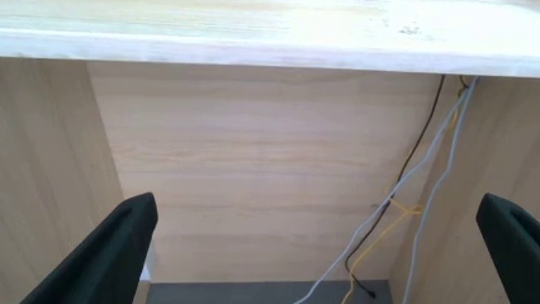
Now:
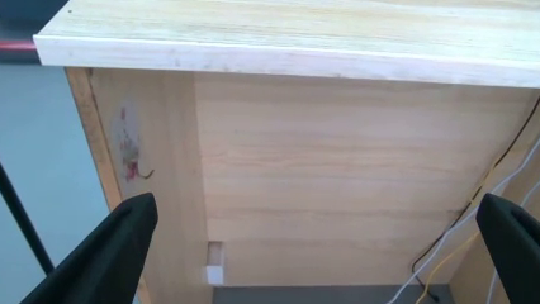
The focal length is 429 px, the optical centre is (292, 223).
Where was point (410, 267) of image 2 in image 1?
[342, 263]
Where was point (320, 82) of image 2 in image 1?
[214, 76]
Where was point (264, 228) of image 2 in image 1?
[188, 223]
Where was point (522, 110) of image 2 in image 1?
[426, 102]
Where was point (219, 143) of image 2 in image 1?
[126, 138]
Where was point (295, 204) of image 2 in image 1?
[215, 199]
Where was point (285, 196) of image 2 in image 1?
[203, 191]
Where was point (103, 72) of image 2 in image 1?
out of view
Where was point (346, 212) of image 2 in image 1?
[267, 206]
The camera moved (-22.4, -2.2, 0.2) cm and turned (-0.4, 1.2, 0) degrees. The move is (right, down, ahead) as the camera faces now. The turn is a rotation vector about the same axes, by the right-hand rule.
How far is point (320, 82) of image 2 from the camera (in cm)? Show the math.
Same point in image 1: (214, 76)
Lens distortion: small
Without the rotation = (214, 76) rotated by (0.4, -1.2, 0) degrees = (204, 72)
Disparity in x = 204 - 320 = -116 px
Pixels from centre = 204 - 292 = -88 px
Depth = (focal length * move right - pixels from centre * move ahead) / disparity = (429 * (-22.4) - (-88) * 0.2) / (-116) = (-9609.6 - (-17.6)) / (-116) = -9592 / (-116) = 82.7 cm
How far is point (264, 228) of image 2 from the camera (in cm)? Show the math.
Same point in image 1: (188, 223)
Lens distortion: small
Without the rotation = (188, 223) rotated by (0.4, -1.2, 0) degrees = (178, 220)
Disparity in x = 178 - 264 = -86 px
Pixels from centre = 178 - 292 = -114 px
Depth = (focal length * move right - pixels from centre * move ahead) / disparity = (429 * (-22.4) - (-114) * 0.2) / (-86) = (-9609.6 - (-22.8)) / (-86) = -9586.8 / (-86) = 111.5 cm
